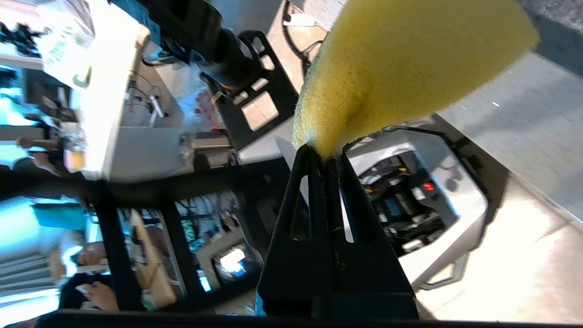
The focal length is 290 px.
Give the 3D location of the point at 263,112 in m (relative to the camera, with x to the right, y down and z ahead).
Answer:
(-0.054, -0.096, 0.538)

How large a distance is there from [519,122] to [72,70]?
156.1 cm

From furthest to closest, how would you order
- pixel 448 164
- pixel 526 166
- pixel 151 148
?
1. pixel 151 148
2. pixel 448 164
3. pixel 526 166

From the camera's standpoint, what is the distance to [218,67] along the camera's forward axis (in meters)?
0.491

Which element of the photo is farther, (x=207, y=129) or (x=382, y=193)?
(x=207, y=129)

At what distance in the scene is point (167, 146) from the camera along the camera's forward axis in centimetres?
194.7

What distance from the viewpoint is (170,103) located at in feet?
8.737

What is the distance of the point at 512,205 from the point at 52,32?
189.4 centimetres

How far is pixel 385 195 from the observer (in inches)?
42.12

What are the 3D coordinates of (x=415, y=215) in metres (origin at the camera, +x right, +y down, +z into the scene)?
(0.428, 0.178, 1.022)

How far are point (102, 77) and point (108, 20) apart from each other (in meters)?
0.233

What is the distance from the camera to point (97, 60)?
4.145ft

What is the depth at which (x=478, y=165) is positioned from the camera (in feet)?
3.500

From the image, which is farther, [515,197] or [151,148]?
[151,148]

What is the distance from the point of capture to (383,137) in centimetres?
105.2

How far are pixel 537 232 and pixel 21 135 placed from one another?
3.809 meters

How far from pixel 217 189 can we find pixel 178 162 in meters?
1.813

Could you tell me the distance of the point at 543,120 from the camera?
0.282 m

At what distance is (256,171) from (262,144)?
286 mm

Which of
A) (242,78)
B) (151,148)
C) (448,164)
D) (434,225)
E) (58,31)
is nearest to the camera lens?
(242,78)

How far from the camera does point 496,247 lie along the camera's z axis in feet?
3.427

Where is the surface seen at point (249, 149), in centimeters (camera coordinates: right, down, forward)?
(-7.7, -2.8, 52.9)

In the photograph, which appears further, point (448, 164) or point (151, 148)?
point (151, 148)
